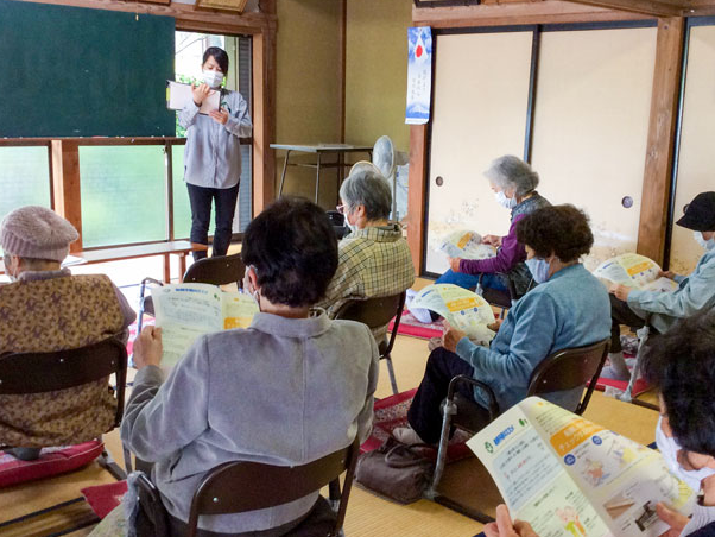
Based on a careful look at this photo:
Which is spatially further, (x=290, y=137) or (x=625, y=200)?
(x=290, y=137)

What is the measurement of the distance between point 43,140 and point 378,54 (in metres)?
3.25

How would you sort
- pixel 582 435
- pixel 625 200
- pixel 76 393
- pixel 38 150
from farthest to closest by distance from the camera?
1. pixel 38 150
2. pixel 625 200
3. pixel 76 393
4. pixel 582 435

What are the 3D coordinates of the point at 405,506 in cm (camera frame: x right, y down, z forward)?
(18, 89, 287)

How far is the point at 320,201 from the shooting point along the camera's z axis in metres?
7.86

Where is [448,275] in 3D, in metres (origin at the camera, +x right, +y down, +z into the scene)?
(0.59, 0.04, 5.03)

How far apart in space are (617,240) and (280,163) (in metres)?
3.50

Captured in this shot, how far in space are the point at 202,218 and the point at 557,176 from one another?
8.49 ft

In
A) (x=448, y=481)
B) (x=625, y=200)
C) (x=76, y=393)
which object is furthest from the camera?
(x=625, y=200)

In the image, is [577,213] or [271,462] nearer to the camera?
[271,462]

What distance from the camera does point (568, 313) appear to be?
8.27ft

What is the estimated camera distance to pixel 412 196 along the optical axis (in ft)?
20.7

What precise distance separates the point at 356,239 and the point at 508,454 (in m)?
1.69

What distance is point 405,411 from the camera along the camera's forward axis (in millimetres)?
3664

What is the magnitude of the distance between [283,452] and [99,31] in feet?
16.7

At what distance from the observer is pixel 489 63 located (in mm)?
5706

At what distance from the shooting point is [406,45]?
731 centimetres

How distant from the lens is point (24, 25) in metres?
5.48

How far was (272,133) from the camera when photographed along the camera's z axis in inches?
290

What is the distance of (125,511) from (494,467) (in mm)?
927

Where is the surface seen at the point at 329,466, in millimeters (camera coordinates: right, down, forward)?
(-62, 441, 1721)

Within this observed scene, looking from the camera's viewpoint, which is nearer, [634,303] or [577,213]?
[577,213]

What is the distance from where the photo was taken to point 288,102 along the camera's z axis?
747cm
